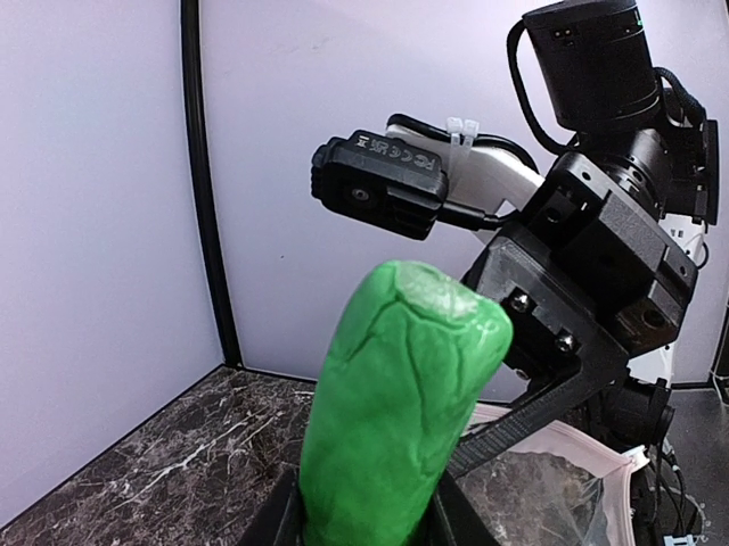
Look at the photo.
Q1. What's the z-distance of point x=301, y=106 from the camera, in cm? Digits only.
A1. 64.9

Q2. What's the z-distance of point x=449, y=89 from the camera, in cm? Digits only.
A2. 54.7

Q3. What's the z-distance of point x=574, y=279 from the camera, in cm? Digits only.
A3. 12.0

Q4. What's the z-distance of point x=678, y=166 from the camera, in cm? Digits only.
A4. 16.4

